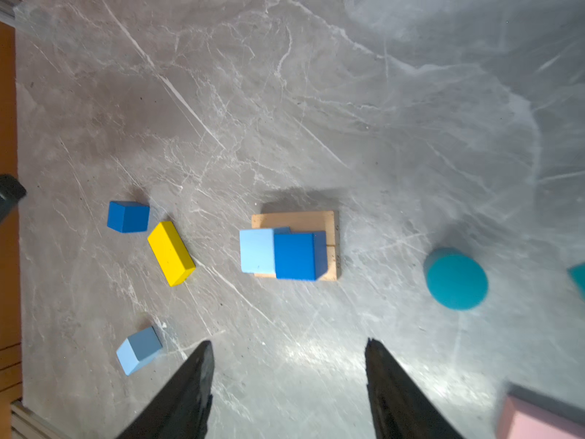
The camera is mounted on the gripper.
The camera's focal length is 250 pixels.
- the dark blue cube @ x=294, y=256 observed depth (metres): 0.168
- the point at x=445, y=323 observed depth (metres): 0.171
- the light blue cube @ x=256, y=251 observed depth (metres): 0.181
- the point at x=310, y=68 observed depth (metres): 0.207
